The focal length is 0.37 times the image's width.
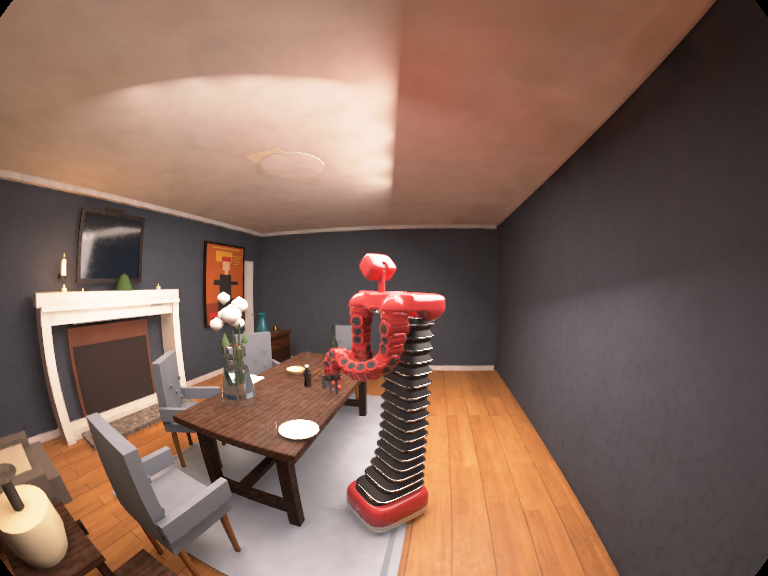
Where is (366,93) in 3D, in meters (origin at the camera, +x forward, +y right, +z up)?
(1.415, -0.105, 1.163)

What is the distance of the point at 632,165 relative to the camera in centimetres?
113.1

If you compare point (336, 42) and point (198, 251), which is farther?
point (198, 251)

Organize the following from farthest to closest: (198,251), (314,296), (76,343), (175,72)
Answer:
(314,296) > (198,251) > (76,343) > (175,72)

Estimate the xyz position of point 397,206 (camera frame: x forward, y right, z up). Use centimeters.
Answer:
(407.4, 20.0, 120.7)

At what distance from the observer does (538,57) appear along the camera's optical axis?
0.931 meters

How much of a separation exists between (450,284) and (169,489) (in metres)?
5.173

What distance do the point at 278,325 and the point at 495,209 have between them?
16.357ft

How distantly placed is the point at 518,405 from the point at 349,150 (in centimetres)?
378.9

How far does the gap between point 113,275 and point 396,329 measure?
3.665 metres

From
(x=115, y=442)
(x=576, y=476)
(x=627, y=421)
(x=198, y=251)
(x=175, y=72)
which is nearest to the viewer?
(x=115, y=442)

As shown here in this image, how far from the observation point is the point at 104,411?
6.690 ft

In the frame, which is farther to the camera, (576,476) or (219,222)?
(219,222)

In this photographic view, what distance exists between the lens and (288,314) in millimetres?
5965

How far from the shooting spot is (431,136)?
6.411ft

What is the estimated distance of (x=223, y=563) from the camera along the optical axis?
92.3 centimetres

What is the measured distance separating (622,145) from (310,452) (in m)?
3.632

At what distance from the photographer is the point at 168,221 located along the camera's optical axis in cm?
343.9

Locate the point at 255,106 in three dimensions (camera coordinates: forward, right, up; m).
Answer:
(1.427, -0.824, 1.164)

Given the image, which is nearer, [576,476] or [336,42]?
[336,42]

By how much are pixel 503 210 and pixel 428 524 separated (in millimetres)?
4124

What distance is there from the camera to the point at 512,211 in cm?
403.0

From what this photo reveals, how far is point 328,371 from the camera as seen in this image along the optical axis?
6.334 feet
